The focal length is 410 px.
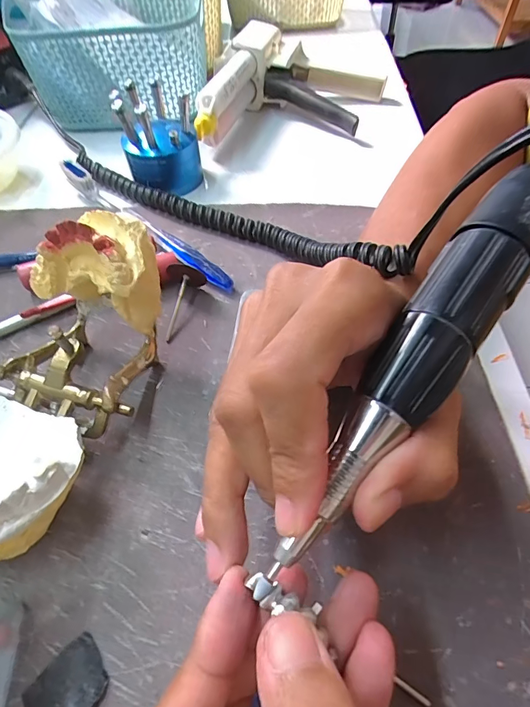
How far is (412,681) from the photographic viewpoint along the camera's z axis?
148mm

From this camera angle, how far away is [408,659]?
15.2cm

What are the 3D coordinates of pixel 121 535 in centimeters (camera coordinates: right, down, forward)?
(-6.3, 8.0, 18.1)

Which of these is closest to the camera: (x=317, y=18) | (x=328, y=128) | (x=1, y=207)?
(x=1, y=207)

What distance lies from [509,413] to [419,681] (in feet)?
0.424

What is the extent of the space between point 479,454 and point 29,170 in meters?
0.414

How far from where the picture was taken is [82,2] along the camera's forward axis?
377mm

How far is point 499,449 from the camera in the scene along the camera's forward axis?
7.84 inches

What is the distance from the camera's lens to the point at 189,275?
0.840 ft

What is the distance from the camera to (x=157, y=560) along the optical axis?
0.175 meters

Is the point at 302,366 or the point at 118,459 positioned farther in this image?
the point at 118,459

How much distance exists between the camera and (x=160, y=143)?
31.7 centimetres

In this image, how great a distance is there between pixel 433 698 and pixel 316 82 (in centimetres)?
48.8

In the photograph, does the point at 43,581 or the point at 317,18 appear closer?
the point at 43,581

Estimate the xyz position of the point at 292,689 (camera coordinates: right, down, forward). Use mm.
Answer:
(6, 77, 94)

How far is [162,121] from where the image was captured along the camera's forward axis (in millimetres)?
326

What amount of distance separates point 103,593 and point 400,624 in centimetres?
11.9

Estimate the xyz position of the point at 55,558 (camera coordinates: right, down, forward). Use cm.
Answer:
(-9.0, 8.8, 17.6)

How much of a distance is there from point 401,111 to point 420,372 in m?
0.405

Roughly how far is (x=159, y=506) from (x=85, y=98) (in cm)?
37.3

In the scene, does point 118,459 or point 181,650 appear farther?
point 118,459

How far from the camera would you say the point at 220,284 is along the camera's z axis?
0.262 meters

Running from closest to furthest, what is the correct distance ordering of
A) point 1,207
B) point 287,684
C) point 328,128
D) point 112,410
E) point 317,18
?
point 287,684 → point 112,410 → point 1,207 → point 328,128 → point 317,18
